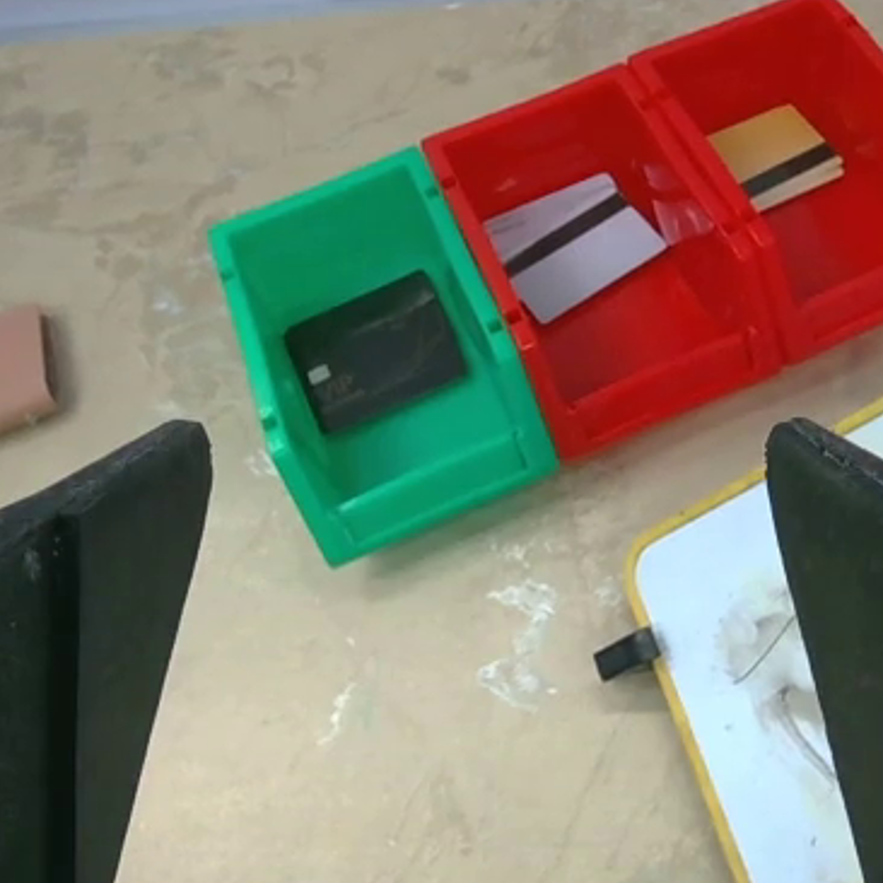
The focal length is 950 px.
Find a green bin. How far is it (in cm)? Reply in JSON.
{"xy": [428, 495], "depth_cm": 44.7}
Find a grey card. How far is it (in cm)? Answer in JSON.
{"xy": [575, 242], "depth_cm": 54.0}
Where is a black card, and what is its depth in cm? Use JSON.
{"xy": [387, 348], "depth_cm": 52.3}
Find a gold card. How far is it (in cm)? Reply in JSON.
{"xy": [775, 155], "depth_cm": 55.4}
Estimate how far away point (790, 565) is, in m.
0.141
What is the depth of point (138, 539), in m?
0.119
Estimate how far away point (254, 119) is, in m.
0.637
